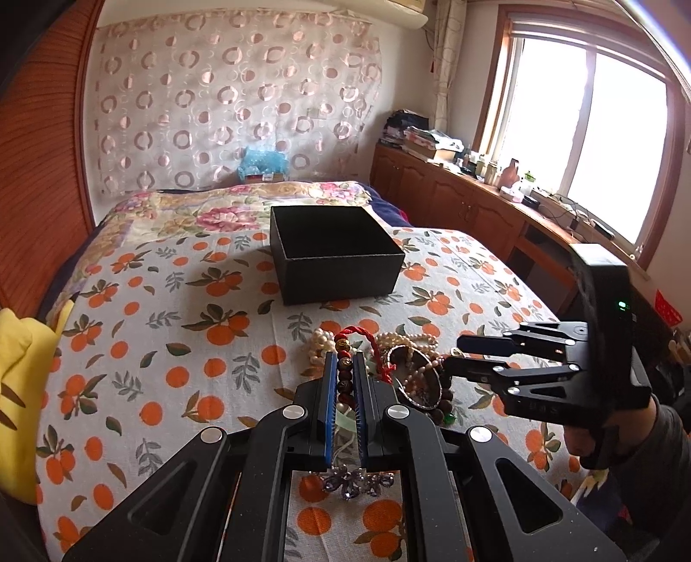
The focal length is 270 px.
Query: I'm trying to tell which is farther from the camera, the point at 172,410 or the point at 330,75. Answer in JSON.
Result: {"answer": "point at 330,75"}
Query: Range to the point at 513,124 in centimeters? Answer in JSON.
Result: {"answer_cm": 140}
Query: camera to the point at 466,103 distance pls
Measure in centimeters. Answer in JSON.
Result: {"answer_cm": 155}
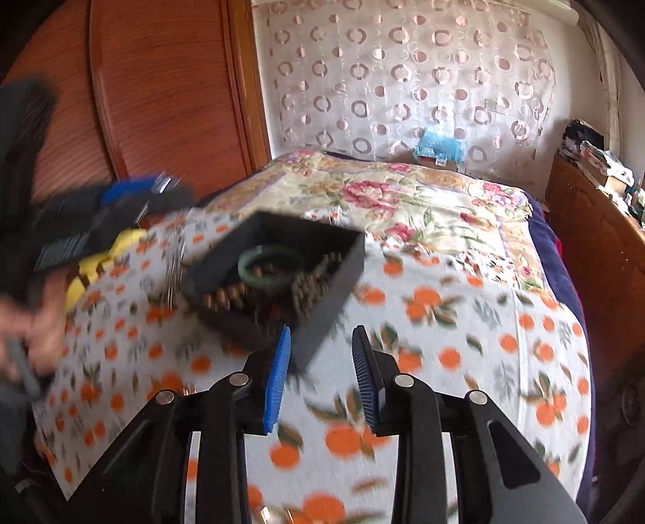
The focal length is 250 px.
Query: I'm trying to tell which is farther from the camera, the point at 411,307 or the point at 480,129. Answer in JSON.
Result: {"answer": "point at 480,129"}
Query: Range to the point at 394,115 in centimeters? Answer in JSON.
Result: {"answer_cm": 156}
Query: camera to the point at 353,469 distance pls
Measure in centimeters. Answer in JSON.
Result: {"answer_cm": 13}
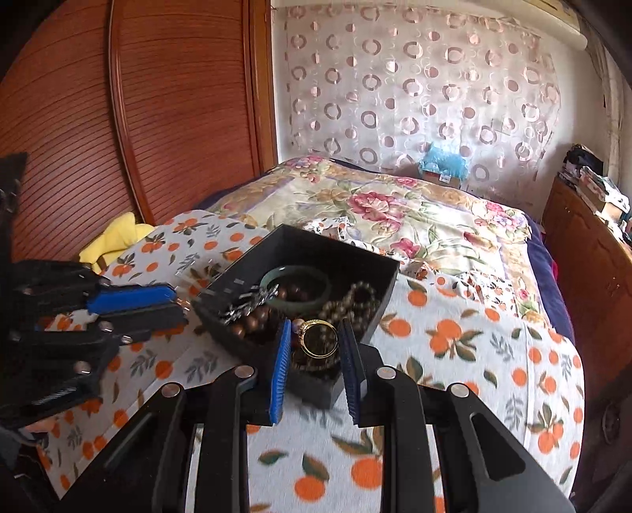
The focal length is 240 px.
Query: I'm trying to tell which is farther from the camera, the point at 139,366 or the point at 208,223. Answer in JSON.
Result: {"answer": "point at 208,223"}
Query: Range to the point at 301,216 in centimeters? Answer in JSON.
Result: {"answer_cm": 93}
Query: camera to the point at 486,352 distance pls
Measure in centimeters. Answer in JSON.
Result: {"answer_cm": 18}
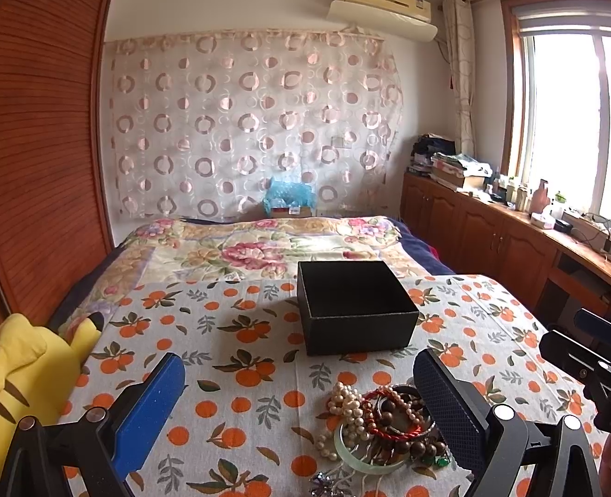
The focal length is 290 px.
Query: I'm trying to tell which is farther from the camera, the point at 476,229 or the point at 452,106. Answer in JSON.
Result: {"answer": "point at 452,106"}
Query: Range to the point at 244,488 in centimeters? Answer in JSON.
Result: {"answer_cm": 16}
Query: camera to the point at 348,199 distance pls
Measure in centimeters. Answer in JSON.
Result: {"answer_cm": 226}
